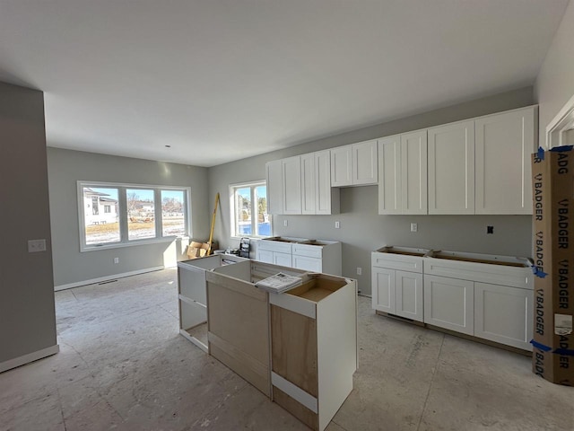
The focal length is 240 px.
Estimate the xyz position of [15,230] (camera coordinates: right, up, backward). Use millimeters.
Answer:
(-2684, -146, -2359)

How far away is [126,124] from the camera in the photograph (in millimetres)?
3488

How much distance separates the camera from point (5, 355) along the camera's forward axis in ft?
7.50

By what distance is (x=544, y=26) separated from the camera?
67.8 inches

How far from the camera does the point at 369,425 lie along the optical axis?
1646 mm

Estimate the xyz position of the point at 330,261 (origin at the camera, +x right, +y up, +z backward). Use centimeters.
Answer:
(73, -77, -399)

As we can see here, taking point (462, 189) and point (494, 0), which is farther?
point (462, 189)

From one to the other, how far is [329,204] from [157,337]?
3015mm

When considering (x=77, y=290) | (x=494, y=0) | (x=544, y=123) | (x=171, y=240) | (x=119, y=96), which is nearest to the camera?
(x=494, y=0)

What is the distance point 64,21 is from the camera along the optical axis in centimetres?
158

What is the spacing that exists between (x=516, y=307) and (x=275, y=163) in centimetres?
397

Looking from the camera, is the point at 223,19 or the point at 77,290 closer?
the point at 223,19

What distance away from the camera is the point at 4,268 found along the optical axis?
2301 millimetres

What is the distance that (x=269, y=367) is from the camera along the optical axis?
1879mm

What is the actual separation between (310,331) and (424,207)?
7.44 feet

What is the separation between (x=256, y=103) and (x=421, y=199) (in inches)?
93.4

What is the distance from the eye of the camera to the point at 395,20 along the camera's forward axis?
5.38 feet

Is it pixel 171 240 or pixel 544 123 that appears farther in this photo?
pixel 171 240

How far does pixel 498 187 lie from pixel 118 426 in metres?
3.95

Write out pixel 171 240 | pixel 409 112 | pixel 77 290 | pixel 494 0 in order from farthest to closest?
pixel 171 240
pixel 77 290
pixel 409 112
pixel 494 0

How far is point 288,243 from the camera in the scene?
4.37 m

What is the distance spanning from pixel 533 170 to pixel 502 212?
0.56 meters

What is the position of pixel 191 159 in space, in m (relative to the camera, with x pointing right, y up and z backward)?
(-2.37, 1.39, -5.91)
